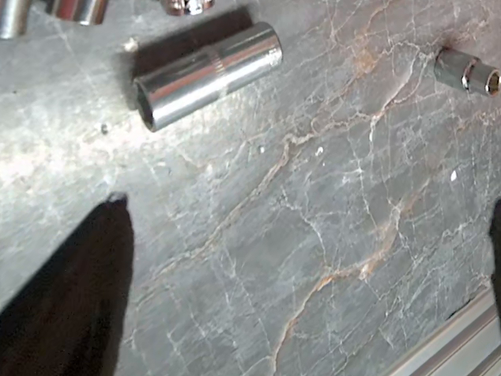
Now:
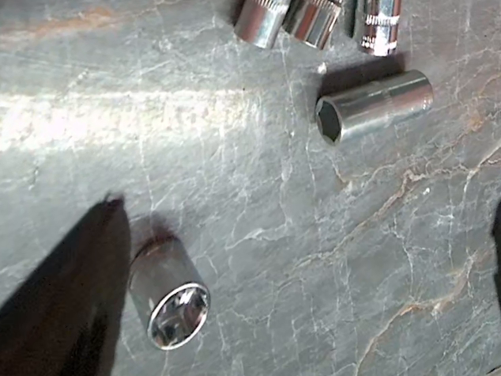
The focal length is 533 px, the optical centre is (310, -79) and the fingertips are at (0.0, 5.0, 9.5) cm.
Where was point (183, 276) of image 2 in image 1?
out of view
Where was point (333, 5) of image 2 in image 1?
out of view
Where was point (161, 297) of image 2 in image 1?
out of view
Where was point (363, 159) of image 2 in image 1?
[221, 135]
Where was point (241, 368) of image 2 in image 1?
out of view
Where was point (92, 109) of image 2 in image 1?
out of view
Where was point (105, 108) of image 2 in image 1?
out of view
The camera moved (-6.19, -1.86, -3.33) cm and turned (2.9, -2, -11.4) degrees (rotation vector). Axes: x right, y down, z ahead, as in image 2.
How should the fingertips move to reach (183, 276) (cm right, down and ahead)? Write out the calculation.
In image 1: out of view, so can't triangulate
Depth by eye ≈ 16.1 cm
Right of the camera ≈ -3.8 cm
Down from the camera ≈ 10.0 cm
Offset = (right, down, depth) − fingertips = (-3.8, 10.0, 16.1) − (0.0, 5.0, 9.5) = (-3.8, 5.0, 6.6) cm
Between the fingers? no
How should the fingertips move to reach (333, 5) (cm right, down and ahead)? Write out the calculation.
In image 1: out of view, so can't triangulate
Depth by eye ≈ 17.8 cm
Right of the camera ≈ 0.8 cm
Down from the camera ≈ 2.6 cm
Offset = (right, down, depth) − fingertips = (0.8, 2.6, 17.8) − (0.0, 5.0, 9.5) = (0.8, -2.4, 8.3) cm
Between the fingers? no
